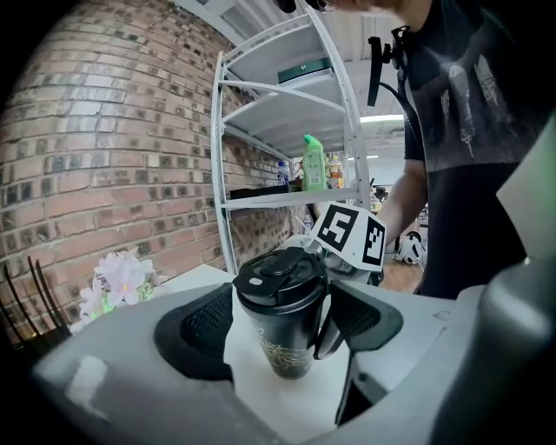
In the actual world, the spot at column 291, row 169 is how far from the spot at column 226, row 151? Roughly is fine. 0.88 meters
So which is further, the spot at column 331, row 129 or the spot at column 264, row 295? the spot at column 331, row 129
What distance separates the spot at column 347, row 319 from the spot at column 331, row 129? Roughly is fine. 0.96 meters
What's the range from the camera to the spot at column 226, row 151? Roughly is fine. 0.67 meters
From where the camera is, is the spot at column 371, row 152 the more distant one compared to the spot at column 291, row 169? yep
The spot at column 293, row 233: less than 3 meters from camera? yep
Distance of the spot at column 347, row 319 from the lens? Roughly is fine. 0.06 meters
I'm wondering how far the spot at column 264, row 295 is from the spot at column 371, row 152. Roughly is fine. 5.30 meters
